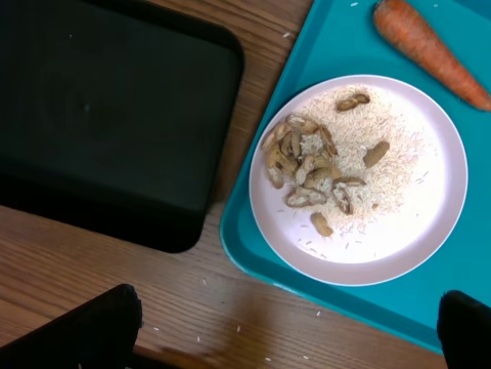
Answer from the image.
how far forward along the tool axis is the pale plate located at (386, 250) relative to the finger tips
0.185 metres
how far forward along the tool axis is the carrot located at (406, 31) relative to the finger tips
0.202 metres
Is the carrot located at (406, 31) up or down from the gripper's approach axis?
up
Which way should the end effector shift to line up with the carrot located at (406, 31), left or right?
right
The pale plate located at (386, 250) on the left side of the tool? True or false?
false
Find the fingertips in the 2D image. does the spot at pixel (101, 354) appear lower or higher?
lower
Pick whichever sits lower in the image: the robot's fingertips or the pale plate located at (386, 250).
the robot's fingertips
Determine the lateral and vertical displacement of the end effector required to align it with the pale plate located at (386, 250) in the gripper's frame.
right: 0.091 metres, down: 0.122 metres
